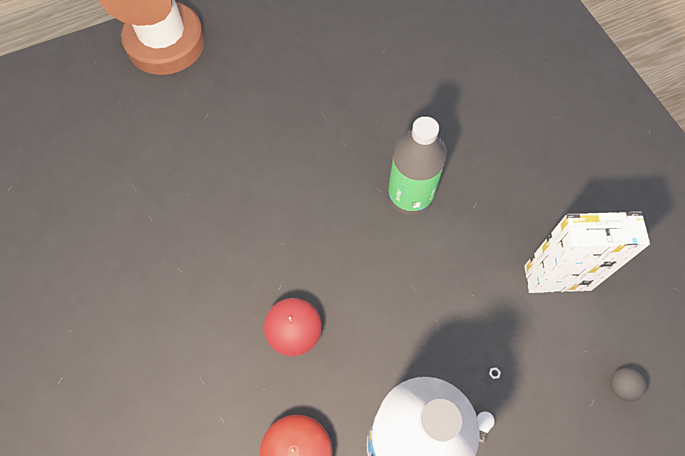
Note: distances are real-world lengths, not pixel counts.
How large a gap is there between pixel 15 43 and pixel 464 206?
159.1cm

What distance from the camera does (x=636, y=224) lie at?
65.8 centimetres

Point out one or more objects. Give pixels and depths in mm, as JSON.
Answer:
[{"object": "bottle", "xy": [426, 423], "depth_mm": 441}, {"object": "bulb", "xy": [484, 425], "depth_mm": 720}]

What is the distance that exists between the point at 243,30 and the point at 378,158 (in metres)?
0.318

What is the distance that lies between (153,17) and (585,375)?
0.749 m

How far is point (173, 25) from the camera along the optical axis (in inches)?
35.39

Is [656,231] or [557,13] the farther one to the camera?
[557,13]

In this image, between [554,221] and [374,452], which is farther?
[554,221]

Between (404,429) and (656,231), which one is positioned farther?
(656,231)

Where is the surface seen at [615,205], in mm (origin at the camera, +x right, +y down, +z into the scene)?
(386, -32, 854)

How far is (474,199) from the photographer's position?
0.858 meters

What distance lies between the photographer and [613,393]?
2.467 feet

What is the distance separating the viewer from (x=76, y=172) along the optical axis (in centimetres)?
87.6

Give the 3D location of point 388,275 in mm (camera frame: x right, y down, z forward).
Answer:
(62, 64, 813)

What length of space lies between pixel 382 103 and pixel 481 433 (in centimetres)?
49.2

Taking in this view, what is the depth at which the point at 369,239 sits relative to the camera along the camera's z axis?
0.834 m

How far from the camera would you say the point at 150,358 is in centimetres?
77.0

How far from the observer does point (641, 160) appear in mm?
882
